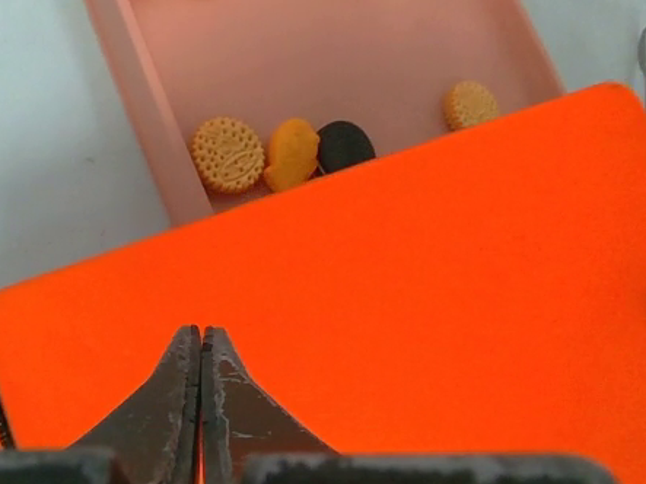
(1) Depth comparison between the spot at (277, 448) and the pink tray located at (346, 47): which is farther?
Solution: Probably the pink tray located at (346, 47).
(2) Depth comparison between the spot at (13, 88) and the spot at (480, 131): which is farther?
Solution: Probably the spot at (13, 88).
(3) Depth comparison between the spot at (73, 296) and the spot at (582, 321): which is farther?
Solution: Probably the spot at (582, 321).
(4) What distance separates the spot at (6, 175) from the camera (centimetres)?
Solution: 33.4 centimeters or so.
